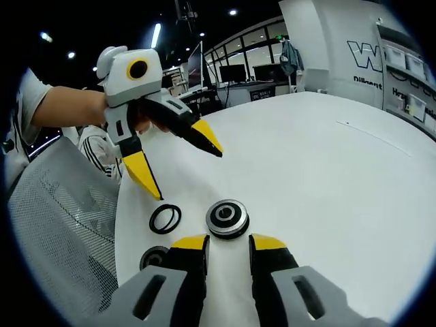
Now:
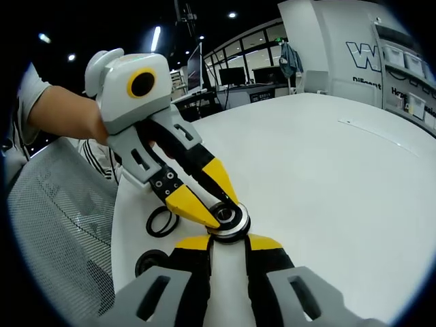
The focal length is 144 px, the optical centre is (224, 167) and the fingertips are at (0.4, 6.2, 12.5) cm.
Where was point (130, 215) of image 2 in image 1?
[133, 212]
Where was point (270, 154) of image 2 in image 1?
[269, 154]
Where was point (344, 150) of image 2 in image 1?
[341, 151]
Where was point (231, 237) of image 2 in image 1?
[231, 234]
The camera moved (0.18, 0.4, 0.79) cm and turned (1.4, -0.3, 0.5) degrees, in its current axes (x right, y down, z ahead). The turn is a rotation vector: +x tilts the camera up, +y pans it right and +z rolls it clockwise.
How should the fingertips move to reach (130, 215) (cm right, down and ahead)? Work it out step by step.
Match in image 1: (133, 212)
Lens distortion: too large to triangulate
Depth ≈ 17.7 cm
Right of the camera ≈ -14.3 cm
Down from the camera ≈ 7.4 cm
Offset = (right, down, depth) - fingertips = (-14.3, 7.4, 17.7) - (0.4, 6.2, 12.5) = (-14.7, 1.2, 5.2) cm
Would closing now pinch that exact spot? no
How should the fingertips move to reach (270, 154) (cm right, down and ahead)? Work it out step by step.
Match in image 1: (269, 154)
Lens distortion: small
With the camera's turn undone = (269, 154) rotated by (-1.4, 0.3, -0.5) degrees = (270, 157)
Shift in y = 157 - 154 = 3 px, too small to triangulate
Depth ≈ 23.3 cm
Right of the camera ≈ 7.8 cm
Down from the camera ≈ -2.1 cm
Offset = (right, down, depth) - fingertips = (7.8, -2.1, 23.3) - (0.4, 6.2, 12.5) = (7.4, -8.3, 10.8) cm
Would closing now pinch that exact spot? no
